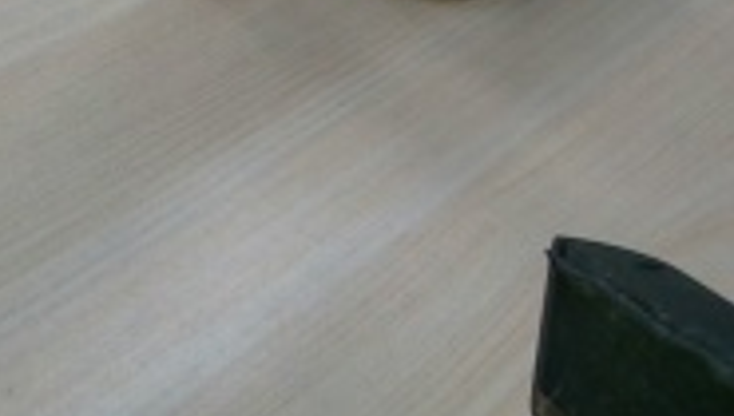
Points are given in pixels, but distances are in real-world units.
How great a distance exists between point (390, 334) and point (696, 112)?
0.111 meters

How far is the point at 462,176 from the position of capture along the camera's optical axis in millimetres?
195

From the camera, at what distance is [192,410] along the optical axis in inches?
5.59

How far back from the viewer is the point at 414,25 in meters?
0.221

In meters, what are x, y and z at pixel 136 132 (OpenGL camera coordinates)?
(-0.048, 0.016, -0.174)

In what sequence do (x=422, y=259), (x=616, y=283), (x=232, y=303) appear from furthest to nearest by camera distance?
(x=422, y=259)
(x=232, y=303)
(x=616, y=283)

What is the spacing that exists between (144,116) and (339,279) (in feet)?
0.174

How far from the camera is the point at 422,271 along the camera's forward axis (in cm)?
17.5

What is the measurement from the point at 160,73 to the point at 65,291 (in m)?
0.060

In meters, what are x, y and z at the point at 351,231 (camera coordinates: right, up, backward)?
(-0.004, -0.005, -0.176)

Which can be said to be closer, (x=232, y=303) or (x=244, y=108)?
(x=232, y=303)

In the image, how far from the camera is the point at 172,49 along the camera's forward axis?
7.52 inches

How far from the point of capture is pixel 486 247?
0.184 metres

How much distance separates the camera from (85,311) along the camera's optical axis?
14.6cm

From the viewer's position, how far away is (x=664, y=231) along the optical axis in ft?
0.666

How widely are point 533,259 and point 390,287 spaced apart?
0.109 feet

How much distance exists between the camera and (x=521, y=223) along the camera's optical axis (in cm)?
19.1

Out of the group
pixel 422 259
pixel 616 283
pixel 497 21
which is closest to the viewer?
pixel 616 283

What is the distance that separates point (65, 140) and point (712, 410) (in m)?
0.129

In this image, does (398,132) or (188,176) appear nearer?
(188,176)

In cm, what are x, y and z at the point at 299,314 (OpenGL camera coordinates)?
(-1.3, -2.0, -16.0)

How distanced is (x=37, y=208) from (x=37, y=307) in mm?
22

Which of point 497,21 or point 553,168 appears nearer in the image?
point 553,168
